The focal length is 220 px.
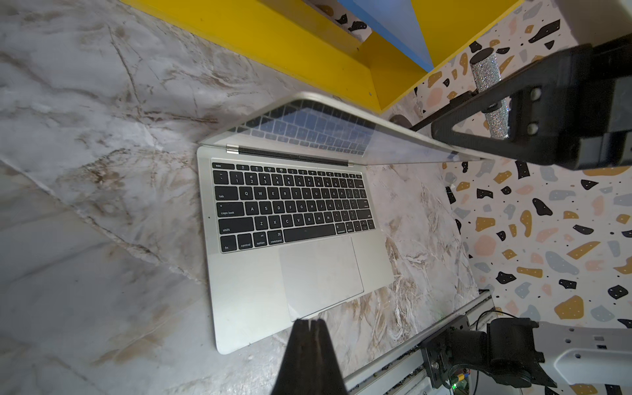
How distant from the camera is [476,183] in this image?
67.8cm

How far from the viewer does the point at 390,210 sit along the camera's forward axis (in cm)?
46.0

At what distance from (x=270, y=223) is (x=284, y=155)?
3.76 inches

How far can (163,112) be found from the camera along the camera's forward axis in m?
0.248

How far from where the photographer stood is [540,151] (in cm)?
15.4

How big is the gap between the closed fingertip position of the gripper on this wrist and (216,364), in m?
0.176

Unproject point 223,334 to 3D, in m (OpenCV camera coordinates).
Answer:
(-0.089, 0.120, 0.223)

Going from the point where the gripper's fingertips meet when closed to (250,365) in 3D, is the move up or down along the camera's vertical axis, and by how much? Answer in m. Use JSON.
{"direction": "down", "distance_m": 0.104}

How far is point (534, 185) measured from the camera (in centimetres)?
58.1

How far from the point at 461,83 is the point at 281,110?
819 mm

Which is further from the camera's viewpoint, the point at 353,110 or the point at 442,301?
the point at 442,301

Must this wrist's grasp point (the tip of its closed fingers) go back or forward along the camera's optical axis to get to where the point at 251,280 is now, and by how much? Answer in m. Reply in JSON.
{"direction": "forward", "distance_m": 0.158}

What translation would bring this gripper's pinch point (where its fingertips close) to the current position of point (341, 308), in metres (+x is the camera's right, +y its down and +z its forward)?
(0.042, 0.087, 0.224)

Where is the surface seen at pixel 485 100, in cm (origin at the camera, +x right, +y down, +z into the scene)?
(12.6, -7.2, 16.1)

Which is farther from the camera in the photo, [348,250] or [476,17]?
[476,17]

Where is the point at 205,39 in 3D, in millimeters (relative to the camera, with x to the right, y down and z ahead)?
(-147, -217, 307)

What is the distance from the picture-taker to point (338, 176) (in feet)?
1.276

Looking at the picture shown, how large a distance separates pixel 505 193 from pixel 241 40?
74.3cm

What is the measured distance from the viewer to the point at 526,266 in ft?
1.949

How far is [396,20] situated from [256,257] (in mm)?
434

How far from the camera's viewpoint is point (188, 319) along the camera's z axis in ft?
0.689

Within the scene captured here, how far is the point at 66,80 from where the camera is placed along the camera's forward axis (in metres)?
0.205

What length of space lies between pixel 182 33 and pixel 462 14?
475 mm

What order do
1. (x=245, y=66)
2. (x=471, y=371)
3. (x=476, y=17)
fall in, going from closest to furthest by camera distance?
(x=245, y=66) → (x=476, y=17) → (x=471, y=371)

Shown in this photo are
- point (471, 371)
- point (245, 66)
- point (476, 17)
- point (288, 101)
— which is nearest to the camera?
point (288, 101)

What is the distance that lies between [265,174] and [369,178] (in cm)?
23.3

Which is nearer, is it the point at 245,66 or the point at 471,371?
the point at 245,66
